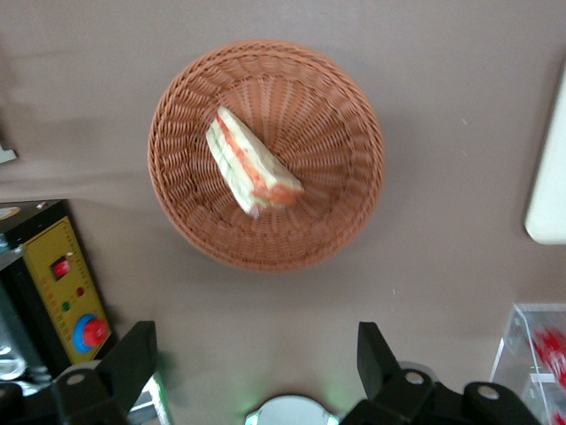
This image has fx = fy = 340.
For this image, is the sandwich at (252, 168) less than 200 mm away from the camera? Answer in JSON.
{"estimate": false}
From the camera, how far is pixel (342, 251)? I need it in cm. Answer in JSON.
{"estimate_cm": 52.8}
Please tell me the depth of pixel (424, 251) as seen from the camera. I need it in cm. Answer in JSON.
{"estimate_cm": 52.1}
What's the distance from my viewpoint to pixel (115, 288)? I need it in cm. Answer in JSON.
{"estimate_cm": 58.0}
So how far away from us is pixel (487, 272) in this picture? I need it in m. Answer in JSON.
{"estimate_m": 0.530}
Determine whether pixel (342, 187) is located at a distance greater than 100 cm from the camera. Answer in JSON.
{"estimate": false}
